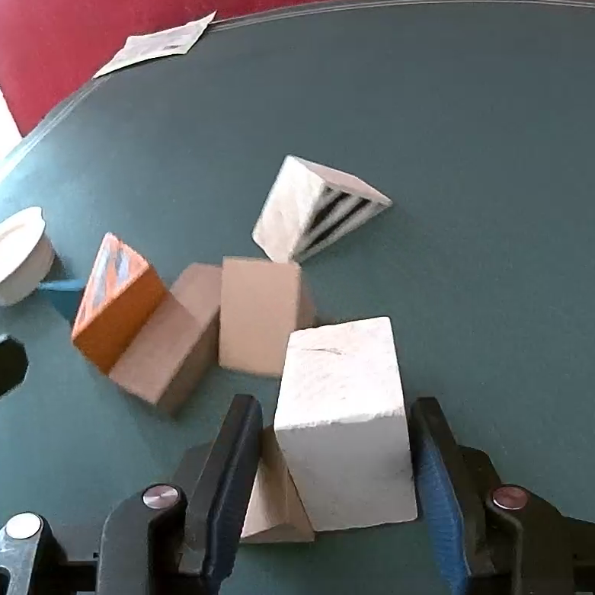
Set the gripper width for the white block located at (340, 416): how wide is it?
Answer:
2.9 cm
